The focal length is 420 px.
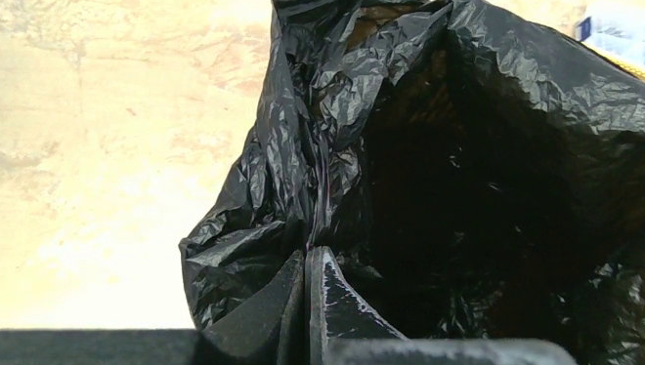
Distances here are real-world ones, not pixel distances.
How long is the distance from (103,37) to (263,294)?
50.6 cm

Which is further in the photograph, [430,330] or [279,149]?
[430,330]

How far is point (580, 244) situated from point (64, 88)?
0.523 metres

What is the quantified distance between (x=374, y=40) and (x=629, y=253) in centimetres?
15.4

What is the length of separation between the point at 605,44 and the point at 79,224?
0.648m

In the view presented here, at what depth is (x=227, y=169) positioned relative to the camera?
18.53 inches

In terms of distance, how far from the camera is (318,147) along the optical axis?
0.159 metres

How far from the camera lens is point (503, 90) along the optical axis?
0.600 ft

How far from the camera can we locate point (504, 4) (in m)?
0.561

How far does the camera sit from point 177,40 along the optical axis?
507mm

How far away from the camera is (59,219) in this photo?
443 mm

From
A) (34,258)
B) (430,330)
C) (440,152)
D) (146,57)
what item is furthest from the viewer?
(146,57)

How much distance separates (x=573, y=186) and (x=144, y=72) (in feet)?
1.512

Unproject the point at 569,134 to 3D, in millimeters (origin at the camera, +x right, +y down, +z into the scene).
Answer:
(105, -21, 174)

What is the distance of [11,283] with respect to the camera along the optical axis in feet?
1.389

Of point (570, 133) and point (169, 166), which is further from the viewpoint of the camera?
point (169, 166)

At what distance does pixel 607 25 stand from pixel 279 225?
22.28 inches

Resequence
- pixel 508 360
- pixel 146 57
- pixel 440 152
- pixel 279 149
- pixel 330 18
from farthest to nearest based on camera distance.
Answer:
pixel 146 57 > pixel 440 152 > pixel 330 18 > pixel 279 149 > pixel 508 360

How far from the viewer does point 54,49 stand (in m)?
0.492

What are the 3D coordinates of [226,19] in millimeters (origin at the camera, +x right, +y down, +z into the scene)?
(-118, -202, 521)

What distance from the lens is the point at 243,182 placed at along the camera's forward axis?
0.167 metres

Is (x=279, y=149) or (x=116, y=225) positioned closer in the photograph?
(x=279, y=149)

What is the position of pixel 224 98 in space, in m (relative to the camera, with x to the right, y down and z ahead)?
(-0.114, -0.098, 0.493)
